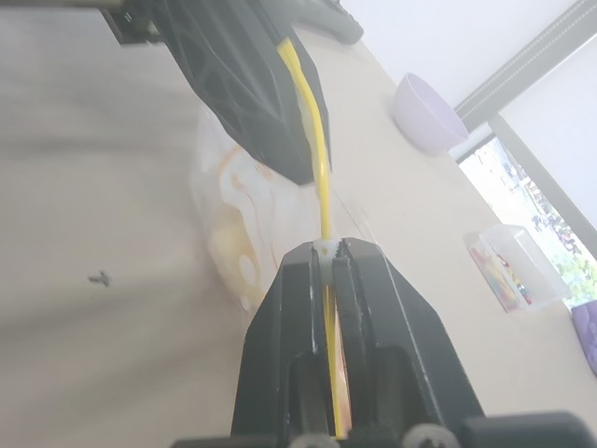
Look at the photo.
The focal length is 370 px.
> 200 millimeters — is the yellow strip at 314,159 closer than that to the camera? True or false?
true
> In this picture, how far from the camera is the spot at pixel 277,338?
65 millimeters
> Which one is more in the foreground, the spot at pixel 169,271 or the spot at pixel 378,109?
the spot at pixel 169,271
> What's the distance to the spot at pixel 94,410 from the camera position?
116 millimeters
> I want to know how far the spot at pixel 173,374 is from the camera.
137 millimeters
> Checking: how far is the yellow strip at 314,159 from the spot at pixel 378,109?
429 millimeters
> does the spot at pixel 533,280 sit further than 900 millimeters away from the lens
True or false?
false
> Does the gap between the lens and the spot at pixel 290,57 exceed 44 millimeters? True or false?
true
